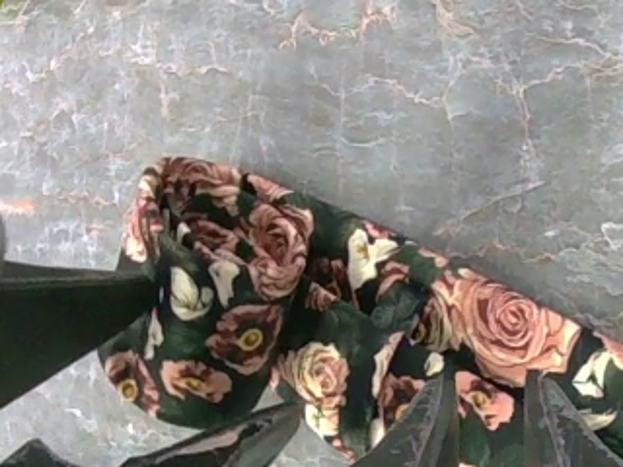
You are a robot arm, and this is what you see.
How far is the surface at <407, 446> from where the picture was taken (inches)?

Looks like 4 in.

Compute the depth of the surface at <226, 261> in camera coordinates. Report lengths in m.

Around 0.24 m.

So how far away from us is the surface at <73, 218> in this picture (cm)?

Looks like 38 cm.

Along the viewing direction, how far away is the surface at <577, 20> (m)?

About 0.19 m from the camera.

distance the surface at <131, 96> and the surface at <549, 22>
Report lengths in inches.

The distance is about 8 in.

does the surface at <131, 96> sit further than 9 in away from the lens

yes

